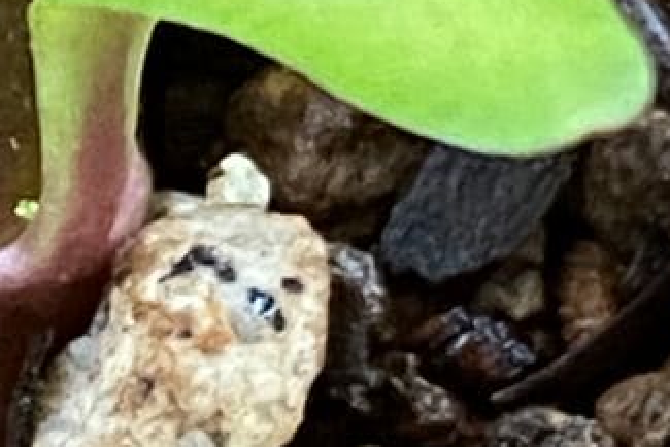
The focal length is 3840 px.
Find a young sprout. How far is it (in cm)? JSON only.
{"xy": [349, 19], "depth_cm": 9.4}
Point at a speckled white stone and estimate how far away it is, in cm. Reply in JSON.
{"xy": [176, 382], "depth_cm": 11.7}
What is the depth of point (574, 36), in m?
0.091
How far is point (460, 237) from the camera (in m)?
0.124
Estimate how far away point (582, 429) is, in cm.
12.1
